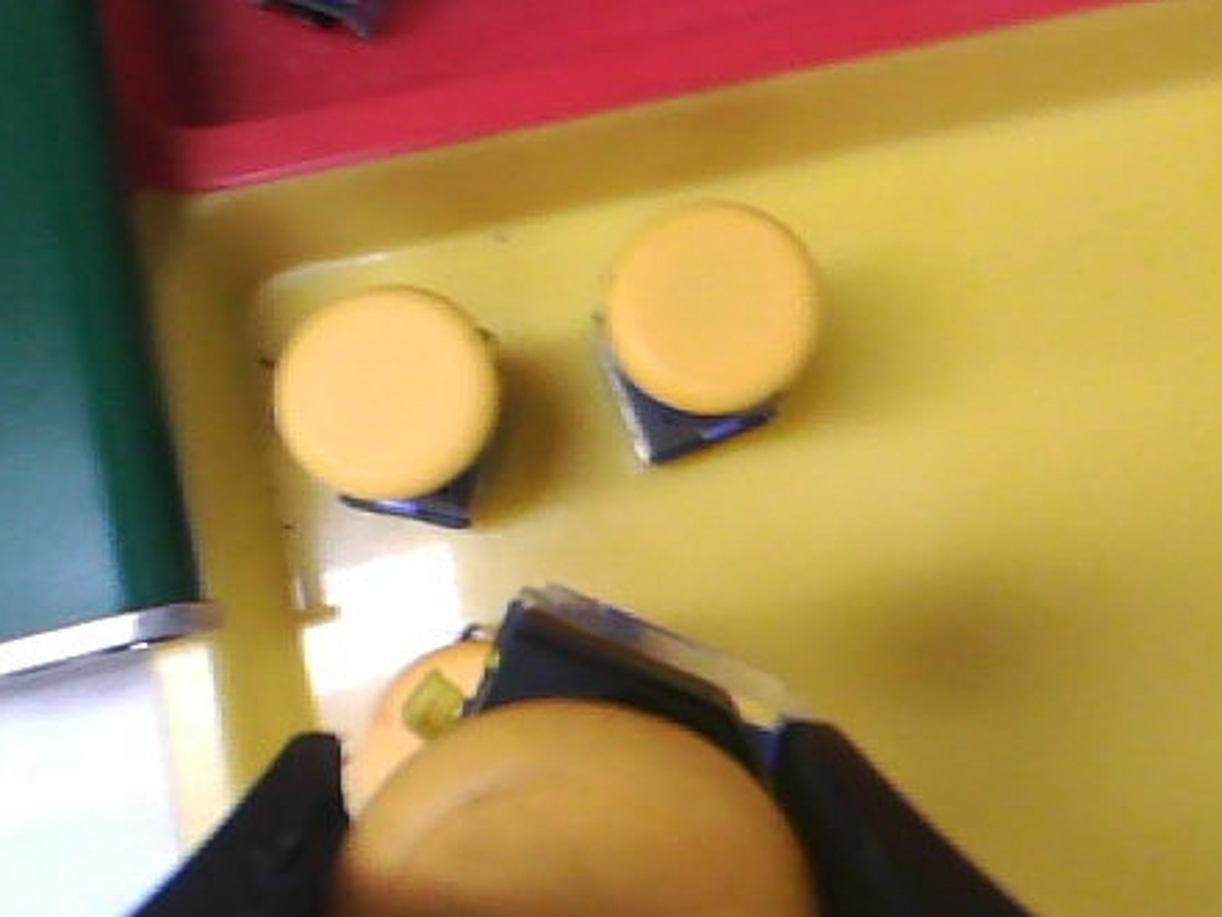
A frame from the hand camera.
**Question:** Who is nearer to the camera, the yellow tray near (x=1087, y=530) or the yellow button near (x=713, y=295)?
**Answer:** the yellow button

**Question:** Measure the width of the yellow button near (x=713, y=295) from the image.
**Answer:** 3.7cm

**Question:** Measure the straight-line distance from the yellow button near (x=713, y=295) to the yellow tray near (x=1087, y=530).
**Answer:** 12.3cm

